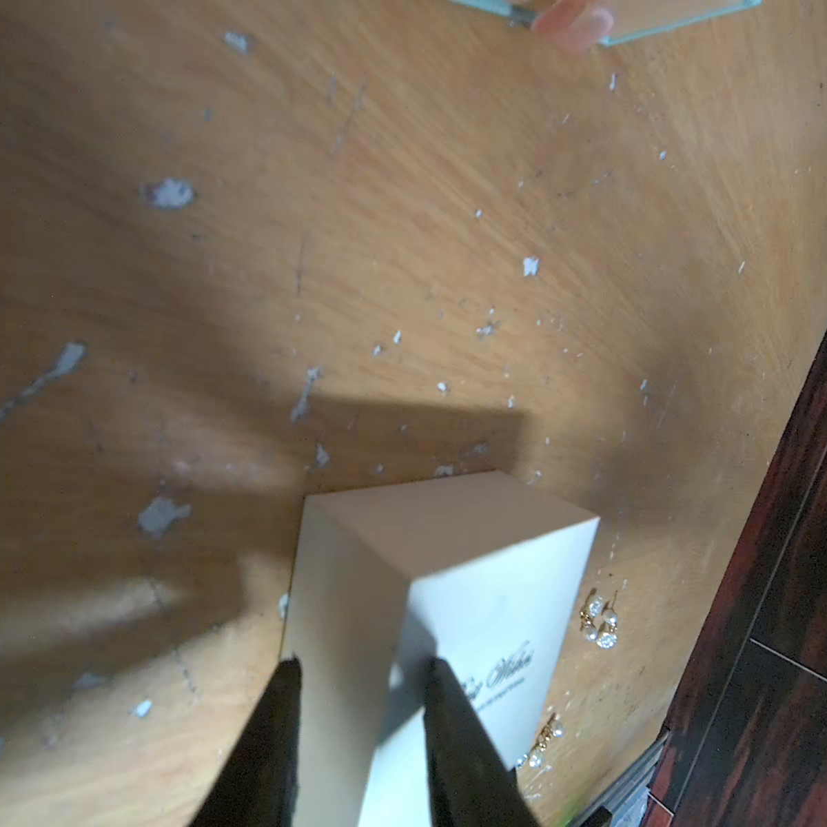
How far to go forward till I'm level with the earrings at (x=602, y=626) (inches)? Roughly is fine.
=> Looks like 5 inches.
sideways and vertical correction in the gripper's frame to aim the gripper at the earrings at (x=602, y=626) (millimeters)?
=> Move 159 millimeters right and 152 millimeters down.
